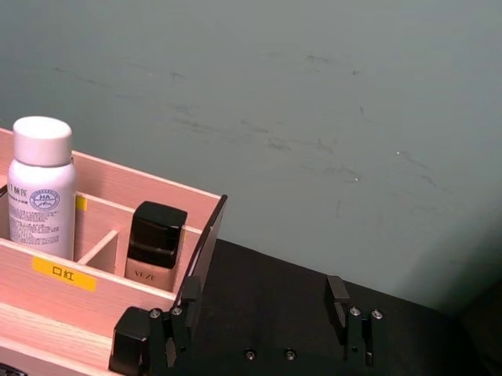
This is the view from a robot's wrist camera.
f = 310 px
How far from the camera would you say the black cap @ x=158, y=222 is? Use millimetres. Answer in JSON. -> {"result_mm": 227}
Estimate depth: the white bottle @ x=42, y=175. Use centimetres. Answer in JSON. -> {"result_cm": 22}
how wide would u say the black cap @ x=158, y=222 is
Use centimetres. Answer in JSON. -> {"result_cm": 4}
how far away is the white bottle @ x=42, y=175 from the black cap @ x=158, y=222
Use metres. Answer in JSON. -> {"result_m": 0.09}
